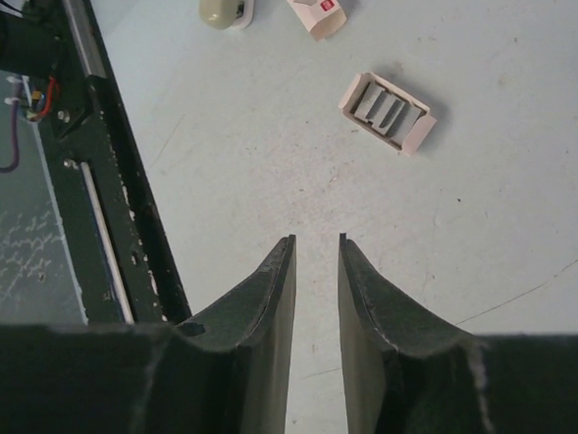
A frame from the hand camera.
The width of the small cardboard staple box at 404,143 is 0.035 m.
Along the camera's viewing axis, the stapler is 0.331 m out.
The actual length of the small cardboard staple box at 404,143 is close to 0.063 m.
